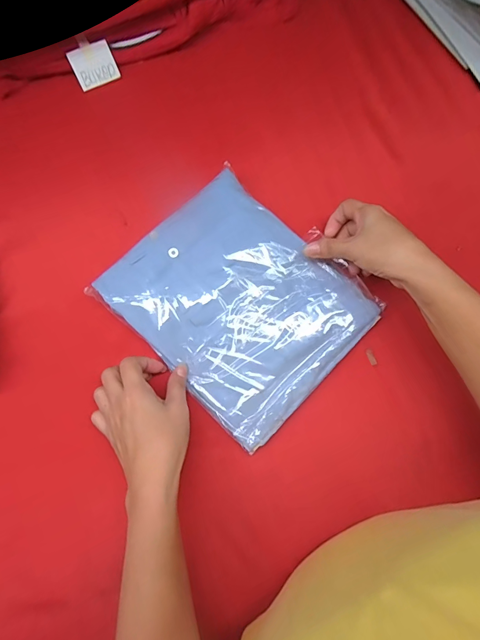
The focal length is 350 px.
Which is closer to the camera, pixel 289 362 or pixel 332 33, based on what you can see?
pixel 289 362

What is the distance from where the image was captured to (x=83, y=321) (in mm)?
408

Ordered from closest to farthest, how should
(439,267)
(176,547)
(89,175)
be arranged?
1. (176,547)
2. (439,267)
3. (89,175)

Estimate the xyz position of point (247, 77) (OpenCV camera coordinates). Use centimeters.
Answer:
(1.0, -33.1, 47.2)

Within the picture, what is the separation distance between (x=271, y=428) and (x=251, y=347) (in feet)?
0.282

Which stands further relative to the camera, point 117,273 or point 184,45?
point 184,45

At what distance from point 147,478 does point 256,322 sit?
178 mm

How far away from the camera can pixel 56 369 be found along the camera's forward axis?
0.391 meters

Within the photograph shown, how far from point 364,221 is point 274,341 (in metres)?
0.152

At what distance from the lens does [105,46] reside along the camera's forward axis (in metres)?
0.443

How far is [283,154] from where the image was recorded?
1.491 feet

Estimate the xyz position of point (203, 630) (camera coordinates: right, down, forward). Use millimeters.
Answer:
(-33, 276, 308)

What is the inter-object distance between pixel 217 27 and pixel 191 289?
38.2 cm

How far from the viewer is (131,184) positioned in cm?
43.1

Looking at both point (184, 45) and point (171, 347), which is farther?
point (184, 45)

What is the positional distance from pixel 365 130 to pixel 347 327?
0.875 ft

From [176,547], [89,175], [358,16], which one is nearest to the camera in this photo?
[176,547]

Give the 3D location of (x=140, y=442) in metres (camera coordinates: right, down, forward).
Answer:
(-0.086, 0.106, 0.301)

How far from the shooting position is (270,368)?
363 mm

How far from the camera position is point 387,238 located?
33.4cm

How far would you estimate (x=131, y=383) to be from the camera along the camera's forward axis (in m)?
0.327

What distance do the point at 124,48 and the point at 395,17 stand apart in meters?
0.379

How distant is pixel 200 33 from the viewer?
18.52 inches
